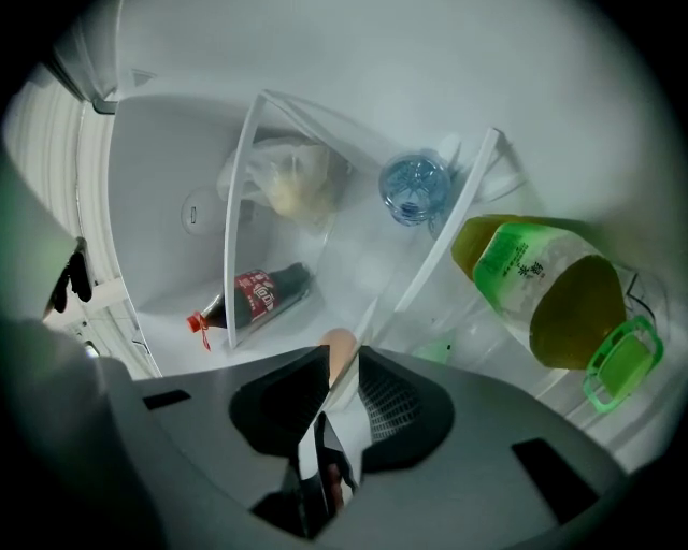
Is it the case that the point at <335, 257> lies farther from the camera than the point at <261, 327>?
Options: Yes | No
Yes
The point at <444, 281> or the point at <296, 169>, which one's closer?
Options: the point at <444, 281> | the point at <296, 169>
the point at <296, 169>
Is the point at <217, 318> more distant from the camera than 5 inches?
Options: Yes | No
Yes
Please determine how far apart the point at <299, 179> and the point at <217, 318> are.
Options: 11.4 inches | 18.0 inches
11.4 inches
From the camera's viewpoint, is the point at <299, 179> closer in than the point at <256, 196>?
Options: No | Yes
Yes
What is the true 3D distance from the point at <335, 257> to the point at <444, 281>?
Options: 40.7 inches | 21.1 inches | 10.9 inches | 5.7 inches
10.9 inches
